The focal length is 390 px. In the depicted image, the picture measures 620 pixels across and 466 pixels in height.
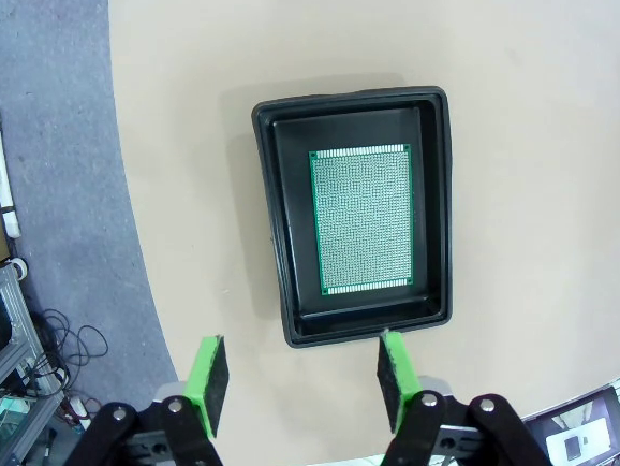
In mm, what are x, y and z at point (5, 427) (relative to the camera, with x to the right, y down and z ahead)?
(-1367, 883, 1179)

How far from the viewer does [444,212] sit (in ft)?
0.909

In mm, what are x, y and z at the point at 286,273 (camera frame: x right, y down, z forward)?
(-17, 30, 291)

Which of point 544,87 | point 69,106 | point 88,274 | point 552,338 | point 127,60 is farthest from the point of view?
point 88,274

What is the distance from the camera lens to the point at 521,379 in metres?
0.374

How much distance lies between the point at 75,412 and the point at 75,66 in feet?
4.724

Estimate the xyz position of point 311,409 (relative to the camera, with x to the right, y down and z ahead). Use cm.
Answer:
(0.2, 17.8, 36.2)

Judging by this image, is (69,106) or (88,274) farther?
(88,274)

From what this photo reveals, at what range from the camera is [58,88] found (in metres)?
1.006

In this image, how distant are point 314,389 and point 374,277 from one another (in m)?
0.129

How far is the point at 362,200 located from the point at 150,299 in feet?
3.730

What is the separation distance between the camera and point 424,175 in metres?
0.293

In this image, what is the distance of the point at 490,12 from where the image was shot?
261 millimetres

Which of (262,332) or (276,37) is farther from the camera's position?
(262,332)

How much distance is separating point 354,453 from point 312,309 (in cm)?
20.1

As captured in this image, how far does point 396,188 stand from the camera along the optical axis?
0.298m

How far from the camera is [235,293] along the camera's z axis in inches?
12.56

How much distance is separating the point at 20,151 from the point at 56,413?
3.980 feet

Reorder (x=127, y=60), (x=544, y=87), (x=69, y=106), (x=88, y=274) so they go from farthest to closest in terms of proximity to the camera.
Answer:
(x=88, y=274) > (x=69, y=106) > (x=544, y=87) > (x=127, y=60)

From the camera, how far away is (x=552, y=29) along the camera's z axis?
0.266 metres

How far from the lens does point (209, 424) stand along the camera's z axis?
11.2cm

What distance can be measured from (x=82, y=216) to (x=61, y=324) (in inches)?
18.63

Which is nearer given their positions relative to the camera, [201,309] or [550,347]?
[201,309]
